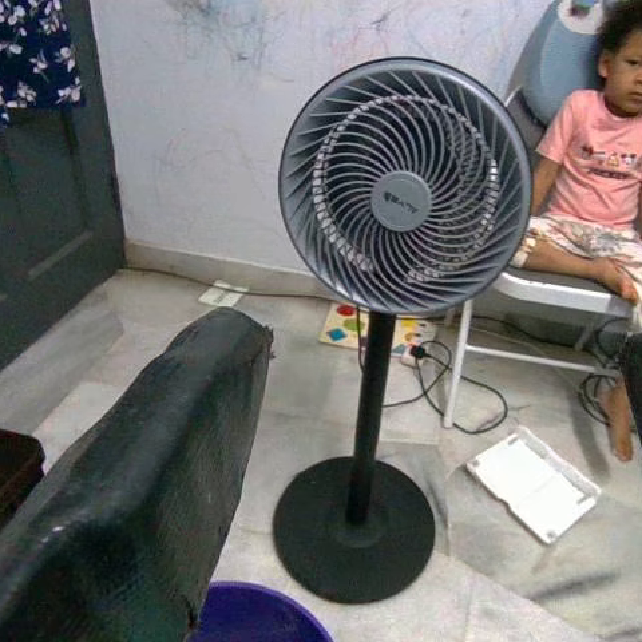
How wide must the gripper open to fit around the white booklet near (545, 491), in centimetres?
21.1 centimetres
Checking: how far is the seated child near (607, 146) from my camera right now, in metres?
1.108 metres
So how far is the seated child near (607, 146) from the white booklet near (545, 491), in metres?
0.717 metres
